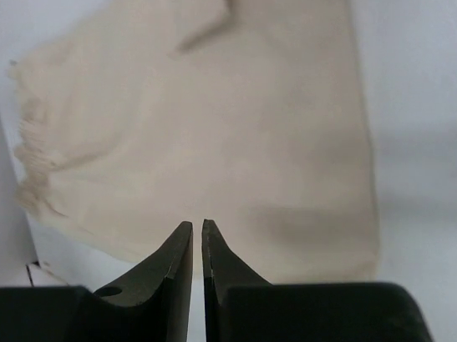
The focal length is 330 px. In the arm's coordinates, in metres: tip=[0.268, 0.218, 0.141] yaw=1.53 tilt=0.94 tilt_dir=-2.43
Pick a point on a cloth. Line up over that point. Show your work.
Cloth: at (216, 133)
Where the gripper would land: (313, 182)
Gap right in the image ≈ -0.086 m
Gap up in the image ≈ 0.031 m
Image right, in the arm's axes = (cos(yaw), sin(yaw)) = (cos(1.53), sin(1.53)) = (0.041, 0.999)
Image up, in the arm's axes = (-sin(yaw), cos(yaw)) = (-0.999, 0.041)
Move = gap right · image right + gap up · image up = -0.086 · (0.041, 0.999) + 0.031 · (-0.999, 0.041) = (-0.034, -0.085) m
Target = tip + move = (0.268, 0.218) + (-0.034, -0.085) = (0.234, 0.133) m
Length of the move = √((-0.034)² + (-0.085)²) = 0.092 m
Already lined up (within 0.02 m)? 0.092 ≥ 0.02, so no
